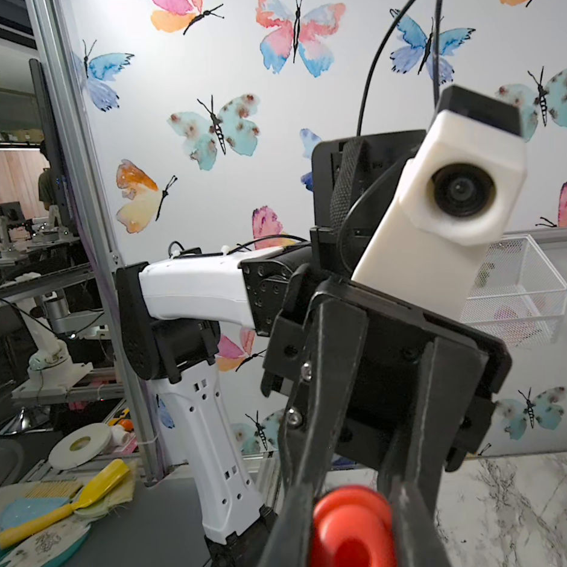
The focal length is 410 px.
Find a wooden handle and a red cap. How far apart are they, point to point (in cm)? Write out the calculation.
Wooden handle: pixel (19, 532), depth ≈ 65.8 cm
Red cap: pixel (353, 547), depth ≈ 7.6 cm
Difference across the image ≈ 62.6 cm
Depth difference = 65.8 - 7.6 = 58.2 cm
Distance = √(difference across the image² + depth difference²) = √(62.6² + 58.2²) = 85.5 cm
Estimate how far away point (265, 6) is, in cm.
63.6
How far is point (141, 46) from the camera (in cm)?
62.9
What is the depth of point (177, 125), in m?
0.667
